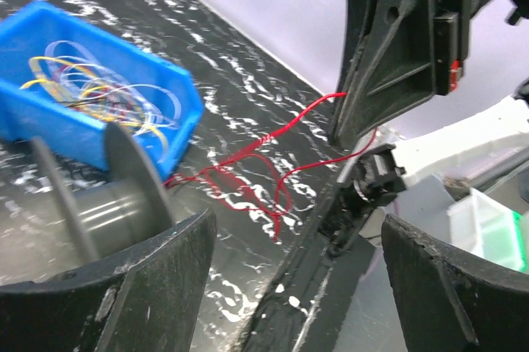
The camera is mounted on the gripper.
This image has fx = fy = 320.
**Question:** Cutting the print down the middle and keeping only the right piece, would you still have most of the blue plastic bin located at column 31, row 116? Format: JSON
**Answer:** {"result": "no"}

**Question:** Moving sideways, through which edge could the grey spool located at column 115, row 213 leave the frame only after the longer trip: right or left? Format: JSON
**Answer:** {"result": "right"}

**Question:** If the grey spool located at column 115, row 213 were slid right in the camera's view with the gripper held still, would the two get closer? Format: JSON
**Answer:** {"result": "yes"}

